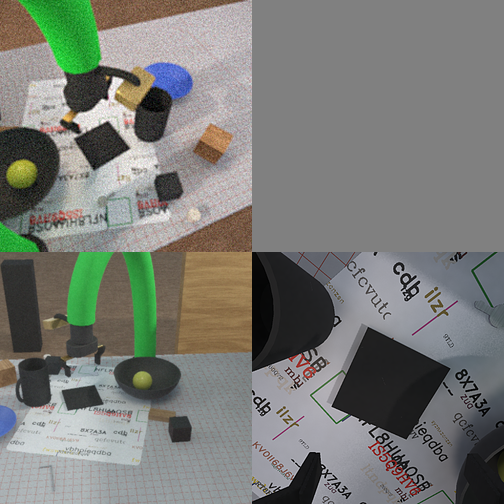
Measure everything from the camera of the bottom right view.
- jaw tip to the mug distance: 18.4 cm
